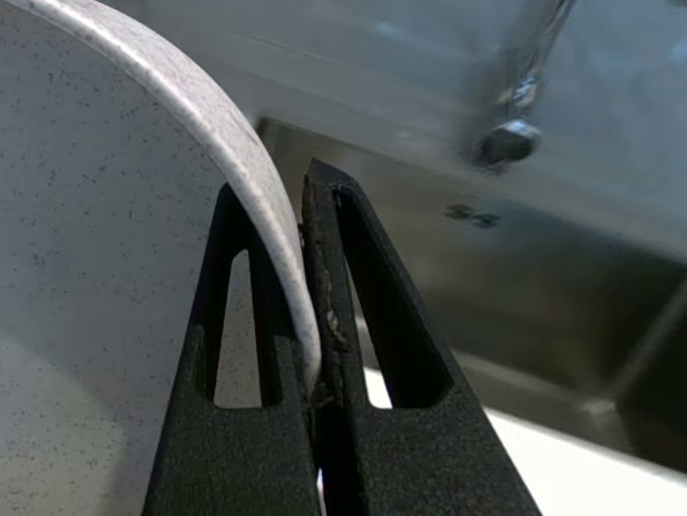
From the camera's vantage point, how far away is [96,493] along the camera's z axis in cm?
15.7

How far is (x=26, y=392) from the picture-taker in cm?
16.0

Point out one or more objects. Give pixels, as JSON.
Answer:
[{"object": "steel sink", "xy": [579, 292]}]

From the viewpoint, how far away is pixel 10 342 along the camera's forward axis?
15.9 centimetres

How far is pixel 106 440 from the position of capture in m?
0.16

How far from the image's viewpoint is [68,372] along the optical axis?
160 mm

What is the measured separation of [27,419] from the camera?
0.16 metres
